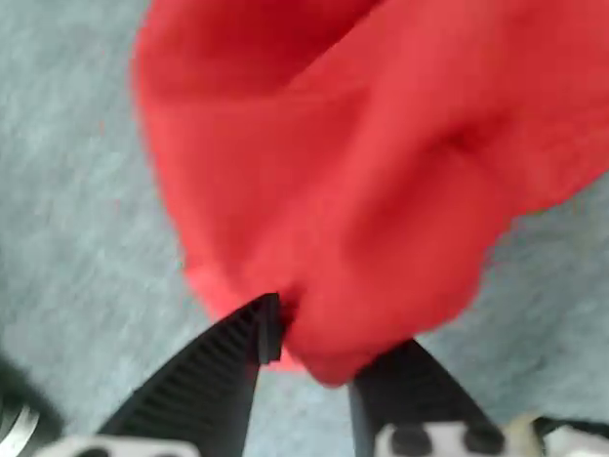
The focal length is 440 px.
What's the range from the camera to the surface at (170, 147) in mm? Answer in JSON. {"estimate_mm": 168}
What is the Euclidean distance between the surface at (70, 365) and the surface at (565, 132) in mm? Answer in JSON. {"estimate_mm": 250}
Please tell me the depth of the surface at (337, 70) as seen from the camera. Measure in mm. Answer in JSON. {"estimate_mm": 159}
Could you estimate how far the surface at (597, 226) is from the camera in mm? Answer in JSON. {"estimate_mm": 182}
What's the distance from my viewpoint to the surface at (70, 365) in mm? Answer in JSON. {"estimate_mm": 229}
